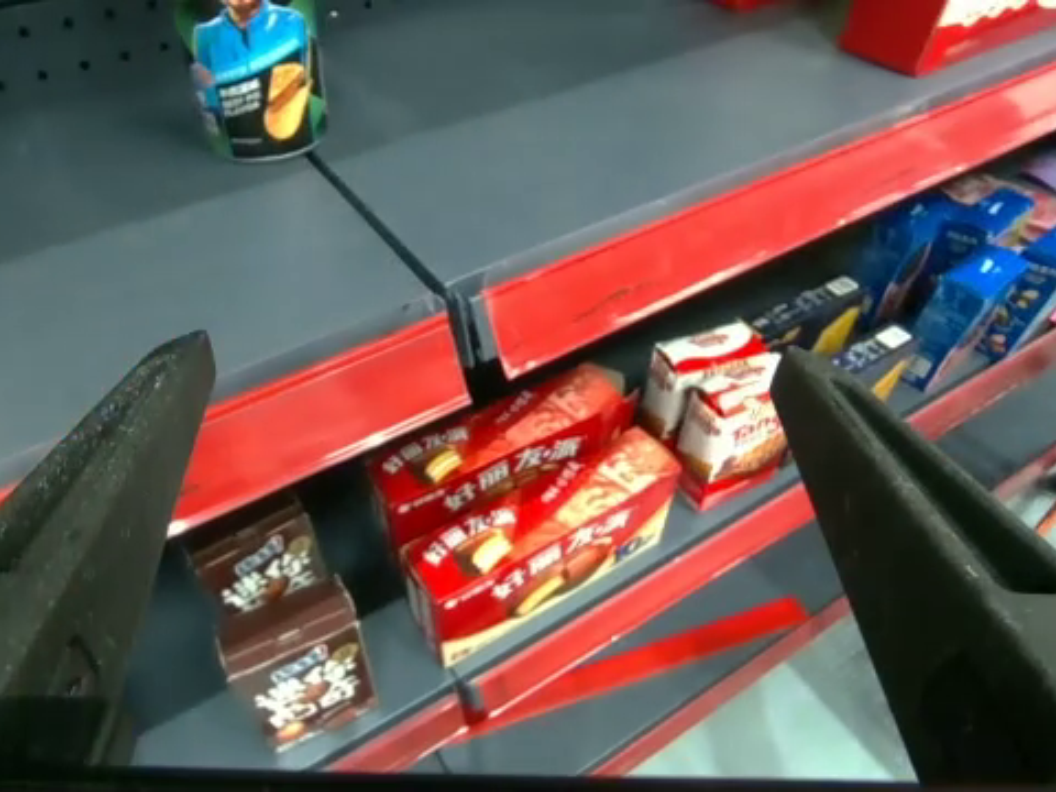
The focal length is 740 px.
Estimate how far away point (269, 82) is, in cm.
35.8
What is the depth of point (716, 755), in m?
1.03
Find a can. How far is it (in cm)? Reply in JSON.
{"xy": [251, 36], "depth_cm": 33.9}
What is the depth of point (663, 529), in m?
0.68
